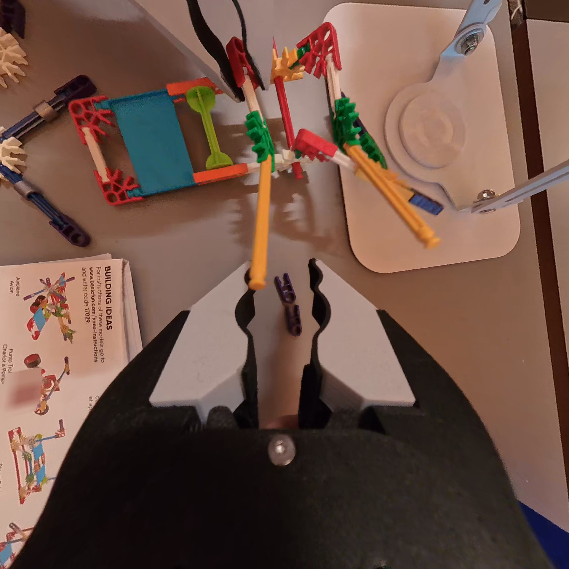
The spot at pixel [191, 258] is farther from the camera than the spot at pixel [109, 282] by 2.8 cm.
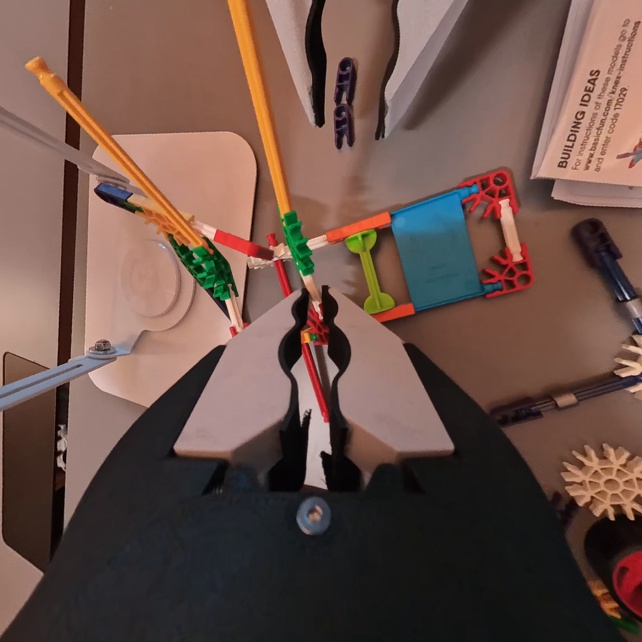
The spot at pixel [492, 273] is farther from the camera than the spot at pixel [287, 8] by 5.7 cm.
